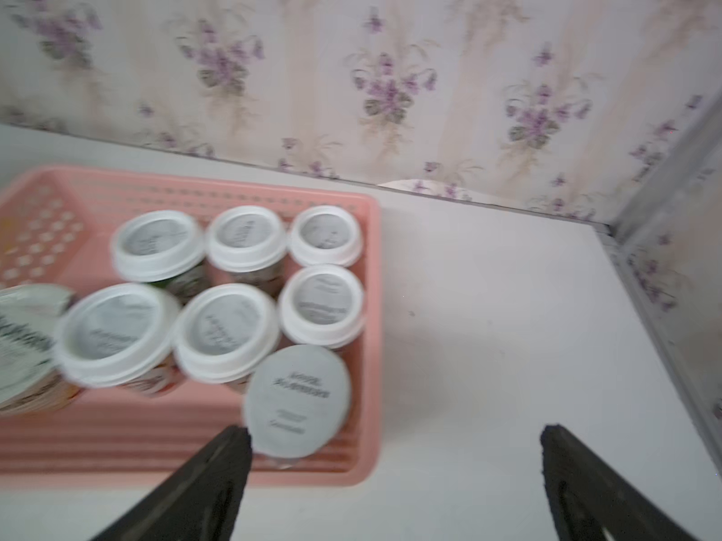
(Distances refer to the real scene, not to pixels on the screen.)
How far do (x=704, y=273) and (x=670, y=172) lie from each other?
152 millimetres

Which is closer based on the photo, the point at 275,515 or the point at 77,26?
the point at 275,515

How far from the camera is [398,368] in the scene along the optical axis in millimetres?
309

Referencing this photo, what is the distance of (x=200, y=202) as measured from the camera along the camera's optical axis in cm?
35.3

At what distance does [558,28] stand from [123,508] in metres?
0.62

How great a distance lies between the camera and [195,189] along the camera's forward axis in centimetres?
34.3

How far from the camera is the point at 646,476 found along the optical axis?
25.9cm

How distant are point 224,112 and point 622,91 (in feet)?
1.91

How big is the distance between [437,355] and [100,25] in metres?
0.60

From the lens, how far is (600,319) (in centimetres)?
36.5

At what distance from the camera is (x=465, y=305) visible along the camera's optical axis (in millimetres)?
364

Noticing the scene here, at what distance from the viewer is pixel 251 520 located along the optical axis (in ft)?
0.75

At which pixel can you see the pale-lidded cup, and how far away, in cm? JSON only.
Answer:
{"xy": [296, 397], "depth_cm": 21.8}

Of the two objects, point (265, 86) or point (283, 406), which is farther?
point (265, 86)

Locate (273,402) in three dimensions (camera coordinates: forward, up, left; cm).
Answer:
(21.6, -8.5, 5.9)

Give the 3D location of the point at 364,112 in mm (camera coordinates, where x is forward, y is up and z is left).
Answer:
(458, 224, -8)

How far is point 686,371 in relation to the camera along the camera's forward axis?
380 mm

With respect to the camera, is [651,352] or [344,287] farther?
[651,352]
